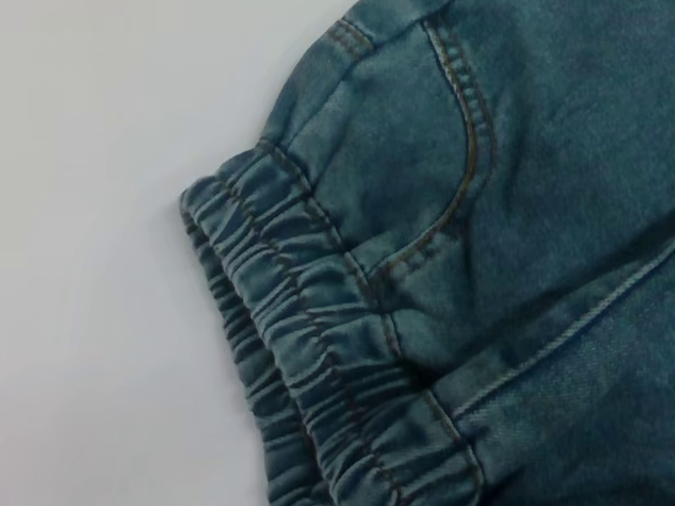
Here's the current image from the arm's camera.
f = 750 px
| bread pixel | bread not found |
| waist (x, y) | column 319, row 373 |
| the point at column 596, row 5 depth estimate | 27.9 cm |
